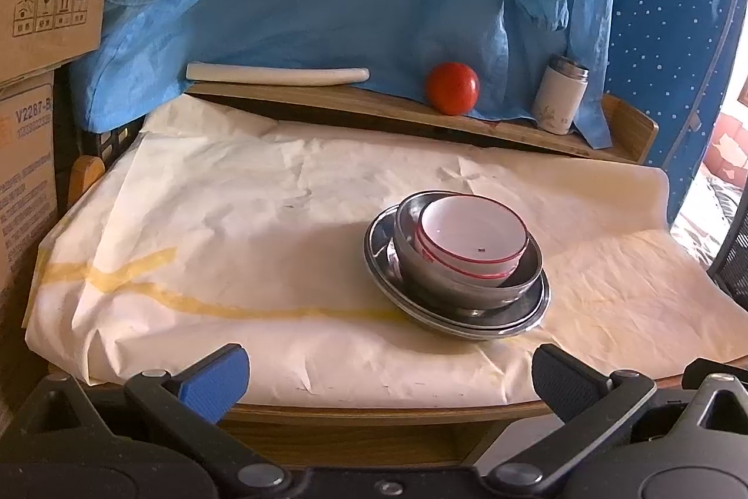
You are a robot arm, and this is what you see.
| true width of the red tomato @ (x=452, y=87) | 6.9 cm |
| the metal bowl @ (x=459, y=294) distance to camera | 31.8 cm |
